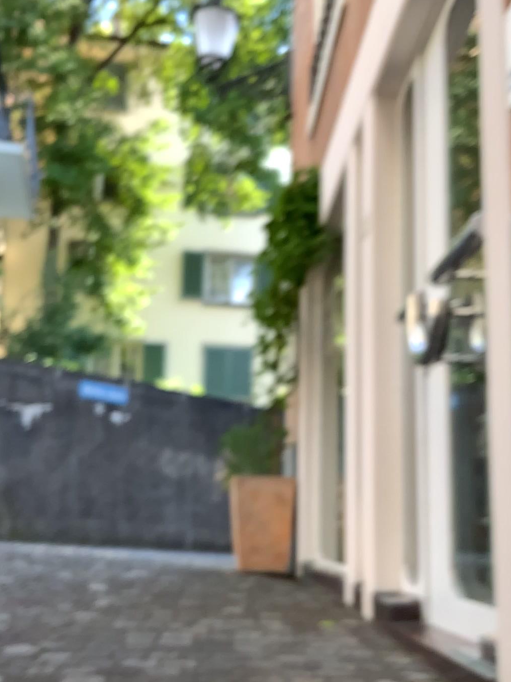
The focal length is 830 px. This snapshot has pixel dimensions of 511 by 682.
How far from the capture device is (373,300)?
3.24 metres

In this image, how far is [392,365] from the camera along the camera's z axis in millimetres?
3033

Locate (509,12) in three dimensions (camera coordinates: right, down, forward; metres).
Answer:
(0.53, -0.68, 1.74)

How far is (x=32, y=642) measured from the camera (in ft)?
7.36

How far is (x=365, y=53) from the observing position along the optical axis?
340 centimetres

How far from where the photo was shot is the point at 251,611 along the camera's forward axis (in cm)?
291

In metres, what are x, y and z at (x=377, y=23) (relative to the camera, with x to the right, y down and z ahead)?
(0.45, -1.18, 3.15)

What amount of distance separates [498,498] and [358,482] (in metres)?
1.54

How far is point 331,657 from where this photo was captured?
2094 millimetres

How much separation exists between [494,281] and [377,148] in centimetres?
172

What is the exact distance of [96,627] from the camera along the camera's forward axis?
2505 mm

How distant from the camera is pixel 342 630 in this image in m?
2.51

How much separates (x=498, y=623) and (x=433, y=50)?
1892 millimetres

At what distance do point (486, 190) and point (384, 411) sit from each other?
1.38 meters

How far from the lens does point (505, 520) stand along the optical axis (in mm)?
1582

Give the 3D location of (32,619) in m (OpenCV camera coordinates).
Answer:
(-0.72, 0.89, 2.63)
